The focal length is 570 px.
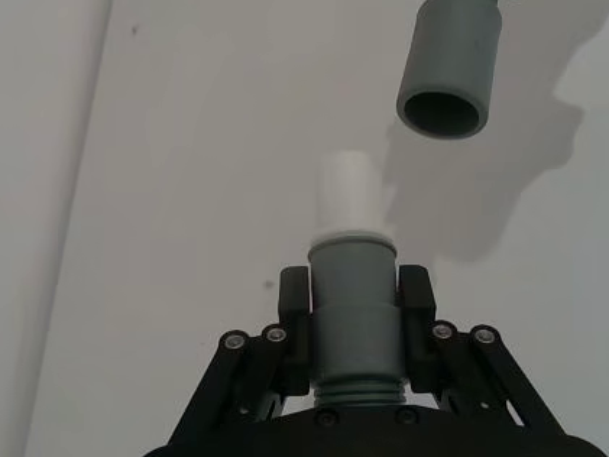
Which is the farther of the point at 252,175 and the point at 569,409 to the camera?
the point at 252,175

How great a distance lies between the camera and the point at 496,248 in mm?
250

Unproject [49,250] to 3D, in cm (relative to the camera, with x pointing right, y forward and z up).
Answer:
(-14.8, 33.9, -1.3)

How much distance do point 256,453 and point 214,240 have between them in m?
0.206

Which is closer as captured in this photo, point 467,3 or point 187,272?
point 467,3

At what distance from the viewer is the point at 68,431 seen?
0.891 ft

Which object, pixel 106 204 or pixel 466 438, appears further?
pixel 106 204

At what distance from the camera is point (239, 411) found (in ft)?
0.391

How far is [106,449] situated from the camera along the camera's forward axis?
0.261 metres

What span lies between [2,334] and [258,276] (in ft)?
0.489

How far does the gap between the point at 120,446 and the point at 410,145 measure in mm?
199

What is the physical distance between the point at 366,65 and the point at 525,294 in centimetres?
16.8

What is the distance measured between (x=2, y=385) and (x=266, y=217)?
160 millimetres

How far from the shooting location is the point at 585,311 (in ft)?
0.734

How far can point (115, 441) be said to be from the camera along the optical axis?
0.262 meters

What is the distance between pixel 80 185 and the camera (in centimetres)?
35.9

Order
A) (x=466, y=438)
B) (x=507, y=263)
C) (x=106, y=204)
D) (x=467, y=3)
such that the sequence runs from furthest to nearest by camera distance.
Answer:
(x=106, y=204), (x=507, y=263), (x=467, y=3), (x=466, y=438)

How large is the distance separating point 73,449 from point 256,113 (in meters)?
0.202

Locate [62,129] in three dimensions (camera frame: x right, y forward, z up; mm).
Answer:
(-164, 395, 68)

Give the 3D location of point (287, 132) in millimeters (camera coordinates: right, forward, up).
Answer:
(-10, 328, 55)

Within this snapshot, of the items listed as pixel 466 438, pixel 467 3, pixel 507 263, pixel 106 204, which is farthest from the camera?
pixel 106 204

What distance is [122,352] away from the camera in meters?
0.286

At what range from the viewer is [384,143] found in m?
0.300
